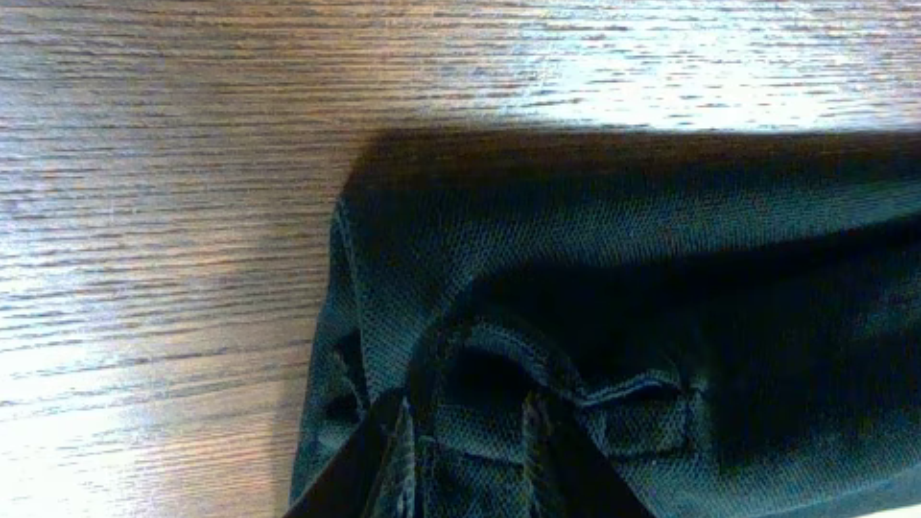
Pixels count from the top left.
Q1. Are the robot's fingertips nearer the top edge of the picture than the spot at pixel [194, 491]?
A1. Yes.

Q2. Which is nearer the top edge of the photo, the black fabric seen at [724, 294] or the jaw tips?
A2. The black fabric seen at [724, 294] is closer to the top edge than the jaw tips.

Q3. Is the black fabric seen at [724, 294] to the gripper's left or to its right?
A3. Compared with the jaws, the black fabric seen at [724, 294] is off to the right.

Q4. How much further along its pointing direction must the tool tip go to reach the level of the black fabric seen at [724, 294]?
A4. In the gripper's forward direction, the gap from the tips to the black fabric seen at [724, 294] measures 1.7 in.

